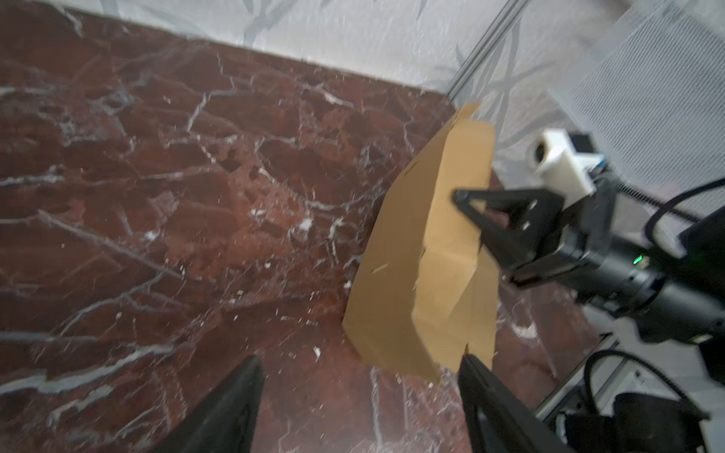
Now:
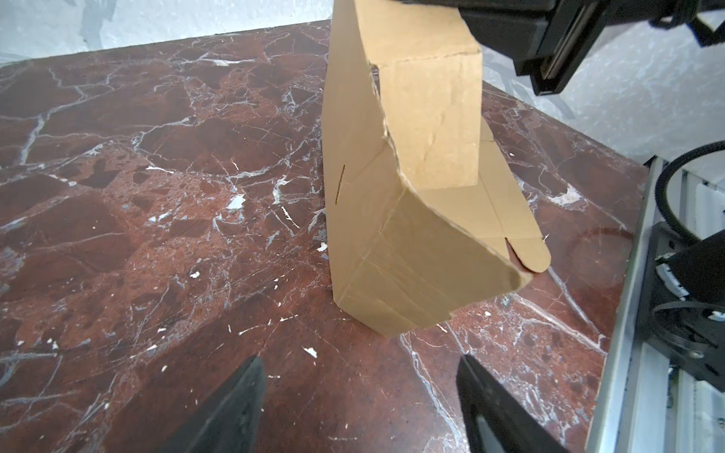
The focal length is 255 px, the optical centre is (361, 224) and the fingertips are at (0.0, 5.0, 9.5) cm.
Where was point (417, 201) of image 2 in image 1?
[413, 327]
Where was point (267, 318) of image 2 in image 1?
[300, 316]
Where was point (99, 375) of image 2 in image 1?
[201, 303]
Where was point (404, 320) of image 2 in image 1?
[379, 359]
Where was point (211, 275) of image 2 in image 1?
[276, 270]
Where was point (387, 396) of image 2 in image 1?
[350, 402]
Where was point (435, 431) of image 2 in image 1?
[368, 437]
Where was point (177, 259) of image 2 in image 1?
[260, 249]
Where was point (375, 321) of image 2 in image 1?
[362, 350]
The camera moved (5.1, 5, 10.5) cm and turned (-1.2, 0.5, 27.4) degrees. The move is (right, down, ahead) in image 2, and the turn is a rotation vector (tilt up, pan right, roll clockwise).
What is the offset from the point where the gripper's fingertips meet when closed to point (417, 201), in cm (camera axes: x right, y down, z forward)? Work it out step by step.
Same point in image 1: (413, 327)
Lens distortion: small, but non-square pixels can throw off triangulation
Depth ≈ 8.4 cm
Right of the camera = (x - centre x) · depth / focal length = (417 - 361) · 8.4 / 255 = 1.8 cm
Down from the camera = (y - centre y) · depth / focal length = (201 - 224) · 8.4 / 255 = -0.8 cm
Offset = (right, down, depth) - fingertips = (1.8, -0.8, 8.4) - (0.0, 5.0, 9.5) = (1.8, -5.8, -1.1) cm
Between the fingers? no
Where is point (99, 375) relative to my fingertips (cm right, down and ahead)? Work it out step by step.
Same point in image 1: (201, 303)
Lens distortion: small
Corrected for the turn = (201, 303) rotated by (1.2, -0.5, -27.4) degrees = (252, 363)
Parallax in x = 252 - 99 = 153 px
Pixels from centre = 252 - 361 = -109 px
Depth = (focal length · move right - pixels from centre · move ahead) / parallax = (255 · 5.1 - (-109) · 10.5) / 153 = (1300.5 - (-1144.5)) / 153 = 2445 / 153 = 16.0 cm
Right of the camera ≈ -16.5 cm
Down from the camera ≈ 9.0 cm
Offset = (right, down, depth) - fingertips = (-16.5, 9.0, 16.0) - (0.0, 5.0, 9.5) = (-16.5, 4.0, 6.5) cm
Between the fingers? no
